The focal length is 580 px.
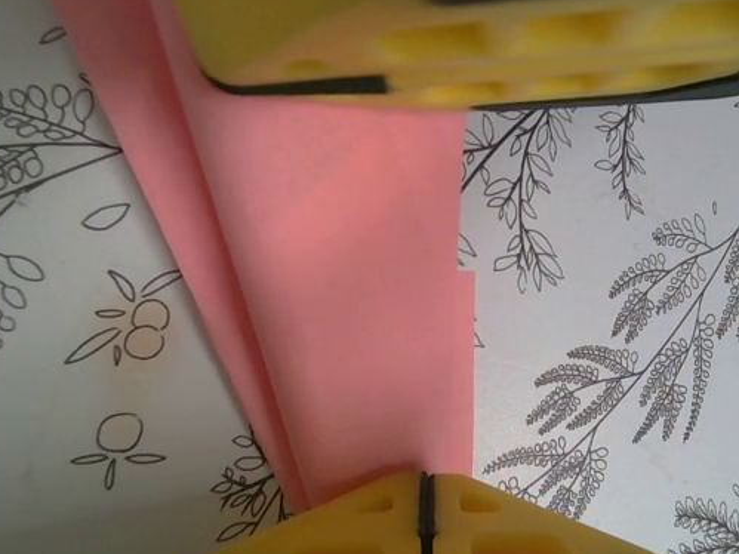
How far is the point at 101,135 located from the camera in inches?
3.44

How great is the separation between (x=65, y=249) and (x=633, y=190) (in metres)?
0.11

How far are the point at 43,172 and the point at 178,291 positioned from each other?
0.96 inches

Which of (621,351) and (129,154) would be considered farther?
(621,351)

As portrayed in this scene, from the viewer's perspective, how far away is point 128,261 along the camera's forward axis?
0.282 ft

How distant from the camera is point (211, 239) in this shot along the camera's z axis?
0.282ft

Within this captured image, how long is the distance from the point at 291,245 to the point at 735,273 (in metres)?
0.11

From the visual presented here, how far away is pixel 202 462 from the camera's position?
85 mm

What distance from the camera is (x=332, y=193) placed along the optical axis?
8.7cm

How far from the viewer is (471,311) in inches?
4.06

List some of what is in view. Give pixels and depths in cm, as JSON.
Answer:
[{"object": "paper", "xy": [365, 261], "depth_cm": 9.0}]

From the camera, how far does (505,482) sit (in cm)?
10.1

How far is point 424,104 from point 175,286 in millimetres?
45

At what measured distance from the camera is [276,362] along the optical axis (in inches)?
3.36

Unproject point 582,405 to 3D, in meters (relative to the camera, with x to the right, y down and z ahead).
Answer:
(0.041, 0.025, 0.108)

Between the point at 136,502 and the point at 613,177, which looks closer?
the point at 136,502

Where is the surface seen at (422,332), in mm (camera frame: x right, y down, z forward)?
(9, 9, 96)

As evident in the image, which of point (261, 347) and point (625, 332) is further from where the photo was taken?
point (625, 332)
